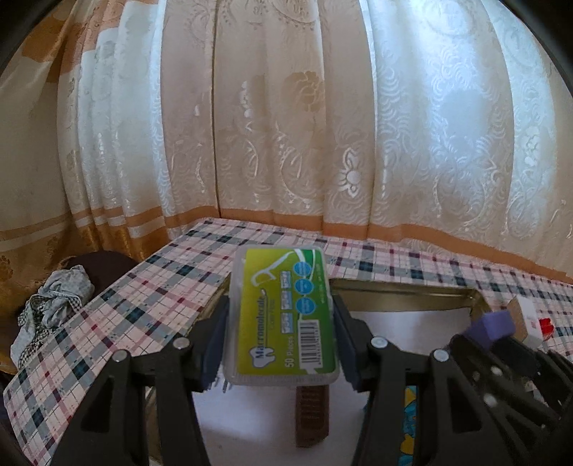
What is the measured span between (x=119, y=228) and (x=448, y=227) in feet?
2.979

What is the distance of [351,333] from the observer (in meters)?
0.083

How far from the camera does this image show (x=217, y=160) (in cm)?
40.3

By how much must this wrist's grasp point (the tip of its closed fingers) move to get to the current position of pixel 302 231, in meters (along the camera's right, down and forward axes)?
(0.043, -0.061, 0.282)

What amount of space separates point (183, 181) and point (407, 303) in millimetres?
464

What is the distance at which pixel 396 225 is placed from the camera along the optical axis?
1.154 ft

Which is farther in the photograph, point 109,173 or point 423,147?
point 109,173

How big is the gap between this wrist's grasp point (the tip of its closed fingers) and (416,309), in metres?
0.174

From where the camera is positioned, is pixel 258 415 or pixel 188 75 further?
pixel 188 75

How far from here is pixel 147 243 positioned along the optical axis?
54.5 centimetres

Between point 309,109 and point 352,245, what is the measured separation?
24.4 cm

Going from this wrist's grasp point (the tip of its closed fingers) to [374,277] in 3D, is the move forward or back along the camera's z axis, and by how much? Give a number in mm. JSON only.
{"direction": "forward", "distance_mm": 156}

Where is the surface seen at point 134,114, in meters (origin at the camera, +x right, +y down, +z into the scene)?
(-0.353, -0.316, 0.372)

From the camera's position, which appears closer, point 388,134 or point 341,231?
point 388,134

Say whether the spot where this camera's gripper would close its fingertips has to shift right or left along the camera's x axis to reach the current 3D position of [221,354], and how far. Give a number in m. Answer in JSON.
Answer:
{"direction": "left", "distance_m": 0.026}

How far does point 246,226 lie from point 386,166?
285 mm

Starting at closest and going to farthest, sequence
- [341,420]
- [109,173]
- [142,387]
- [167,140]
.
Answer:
[142,387]
[341,420]
[167,140]
[109,173]

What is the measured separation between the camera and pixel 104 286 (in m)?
0.483

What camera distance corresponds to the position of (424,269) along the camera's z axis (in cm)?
29.4

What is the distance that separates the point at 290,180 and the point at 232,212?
0.153 m

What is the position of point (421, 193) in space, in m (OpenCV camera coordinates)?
(0.246, -0.091, 0.318)

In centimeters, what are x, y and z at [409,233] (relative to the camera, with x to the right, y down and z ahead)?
(24.0, -2.2, 35.7)

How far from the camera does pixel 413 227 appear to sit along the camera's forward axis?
35.2 centimetres

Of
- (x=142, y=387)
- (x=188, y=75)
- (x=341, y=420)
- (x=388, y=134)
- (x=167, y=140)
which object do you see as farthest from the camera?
(x=167, y=140)

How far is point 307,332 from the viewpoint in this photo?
94 mm

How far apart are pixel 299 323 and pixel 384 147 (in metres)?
0.300

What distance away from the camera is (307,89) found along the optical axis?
29.4 centimetres
